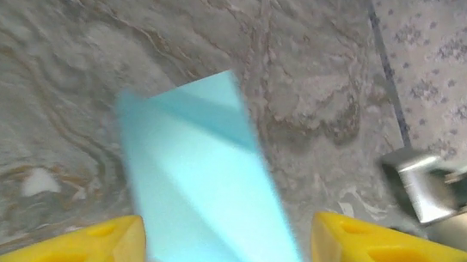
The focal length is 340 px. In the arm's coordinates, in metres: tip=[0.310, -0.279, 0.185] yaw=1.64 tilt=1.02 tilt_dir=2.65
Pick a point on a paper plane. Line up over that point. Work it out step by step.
Paper plane: at (199, 199)
Where the gripper would land: (50, 230)
Error right in the image ≈ 0.065 m
Error up in the image ≈ 0.020 m
Image right, in the arm's axes = (cos(yaw), sin(yaw)) = (cos(1.64), sin(1.64)) = (-0.069, 0.998)
Image up, in the arm's axes = (-sin(yaw), cos(yaw)) = (-0.998, -0.069)
Move = error right × image right + error up × image up = 0.065 × (-0.069, 0.998) + 0.020 × (-0.998, -0.069) = (-0.024, 0.063) m
Target = tip + move = (0.310, -0.279) + (-0.024, 0.063) = (0.286, -0.216) m
Length of the move = √((-0.024)² + 0.063²) = 0.067 m
Already lined up (within 0.02 m)? 0.067 ≥ 0.02, so no
